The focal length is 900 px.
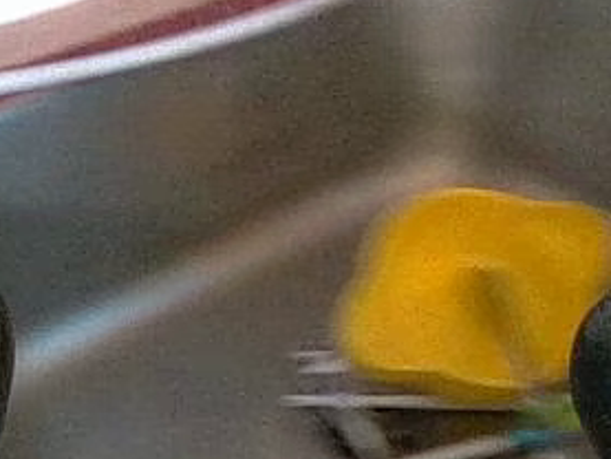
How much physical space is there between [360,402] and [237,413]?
2.41 inches

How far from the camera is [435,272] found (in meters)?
0.432

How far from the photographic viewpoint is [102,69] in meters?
0.424

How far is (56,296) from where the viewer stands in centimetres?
45.5

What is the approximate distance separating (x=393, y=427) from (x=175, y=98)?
0.197 m

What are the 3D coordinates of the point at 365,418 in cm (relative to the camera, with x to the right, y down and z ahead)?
(2.9, 9.1, 42.7)

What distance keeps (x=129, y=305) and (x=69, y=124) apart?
110 mm

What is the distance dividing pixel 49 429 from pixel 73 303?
0.227 feet

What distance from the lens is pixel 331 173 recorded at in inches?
21.47

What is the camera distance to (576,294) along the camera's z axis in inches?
16.69

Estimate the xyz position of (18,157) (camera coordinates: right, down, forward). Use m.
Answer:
(-0.136, -0.034, 0.415)

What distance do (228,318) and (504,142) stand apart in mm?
201

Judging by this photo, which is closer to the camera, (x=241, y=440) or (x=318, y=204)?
(x=241, y=440)

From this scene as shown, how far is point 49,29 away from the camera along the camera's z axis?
462 mm

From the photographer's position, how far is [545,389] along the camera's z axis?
40.6 cm

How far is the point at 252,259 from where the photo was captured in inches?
20.49

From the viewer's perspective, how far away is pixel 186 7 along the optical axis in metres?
0.477

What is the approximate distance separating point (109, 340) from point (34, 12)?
0.186 meters

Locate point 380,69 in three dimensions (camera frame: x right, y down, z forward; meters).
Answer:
(0.043, -0.093, 0.529)
